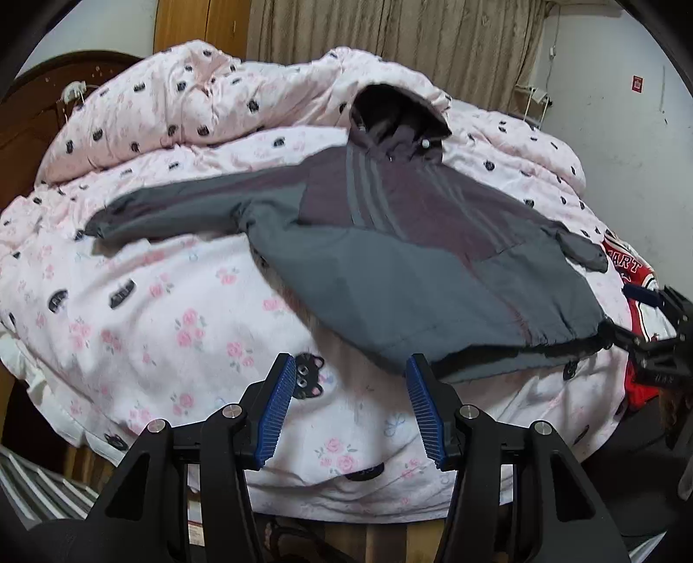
Along the viewing direction, how far away is the point at <495, 352>?
A: 28.0 cm B: 9.4 cm C: 16.2 cm
C
Using depth, how far is the point at <248, 228> from the point at <241, 302>?
A: 7.2 cm B: 18.4 cm C: 4.5 cm D: 11.6 cm
A
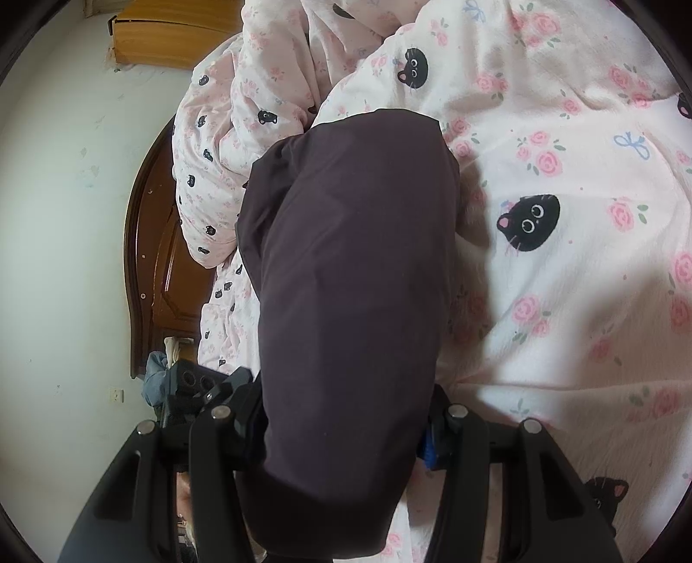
Along the viewing direction, how far away is the point at <207, 223>?
A: 101.9 cm B: 35.7 cm C: 172.4 cm D: 60.3 cm
D
Using depth, how far is the point at <474, 351> from the point at <395, 329>?
A: 6.4 cm B: 3.8 cm
A
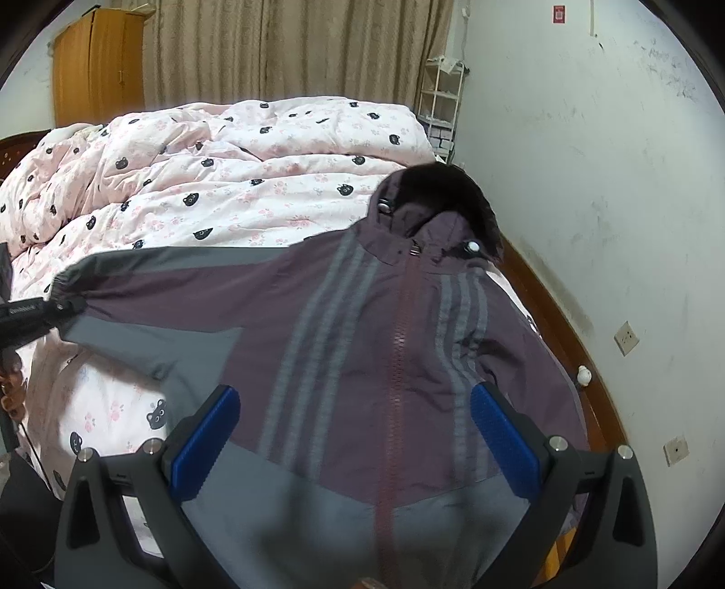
Along the viewing direction, how far away is the point at <421, 226>?
A: 35.8 cm B: 71.0 cm C: 141.1 cm D: 280.1 cm
A
Using depth, how far is the point at <165, 177> from the point at <165, 456>?
A: 114.4 cm B: 18.2 cm C: 33.5 cm D: 61.9 cm
D
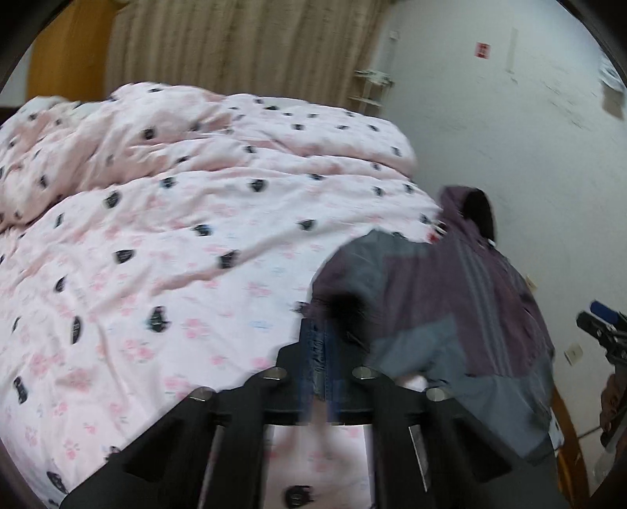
Along the viewing direction, how far away is the point at <341, 429>?
A: 17.7 cm B: 25.4 cm
A
Using depth, how far is the point at <149, 185> from the point at <213, 223>?
A: 30.6 cm B: 14.1 cm C: 6.5 cm D: 3.0 cm
B
